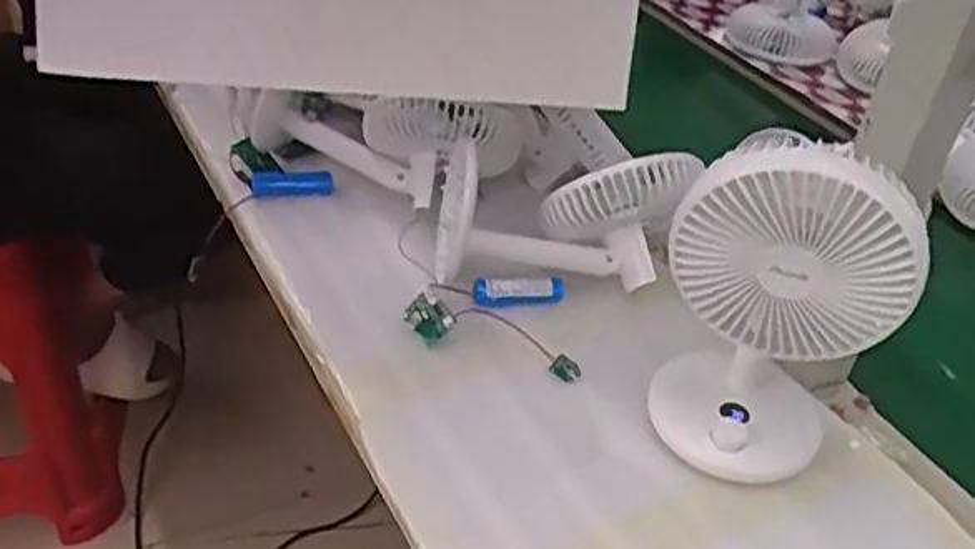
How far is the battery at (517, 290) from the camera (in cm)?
71.0
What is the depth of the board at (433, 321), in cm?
67.6
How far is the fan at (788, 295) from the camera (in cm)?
56.0
